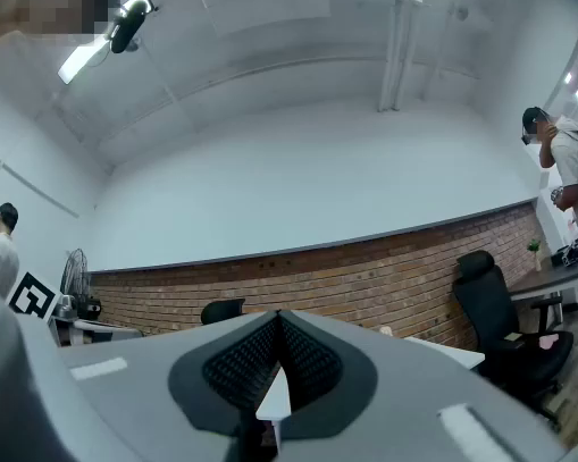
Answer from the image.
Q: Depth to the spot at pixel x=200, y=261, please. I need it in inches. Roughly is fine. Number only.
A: 43
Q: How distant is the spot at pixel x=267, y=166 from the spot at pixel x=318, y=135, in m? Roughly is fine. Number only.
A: 0.56
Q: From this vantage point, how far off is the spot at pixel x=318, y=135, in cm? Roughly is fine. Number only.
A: 142
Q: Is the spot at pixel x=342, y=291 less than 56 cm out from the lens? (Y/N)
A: N
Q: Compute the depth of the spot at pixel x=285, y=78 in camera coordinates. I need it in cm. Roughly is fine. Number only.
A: 141
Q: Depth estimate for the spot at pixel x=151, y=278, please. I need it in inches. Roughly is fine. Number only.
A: 48
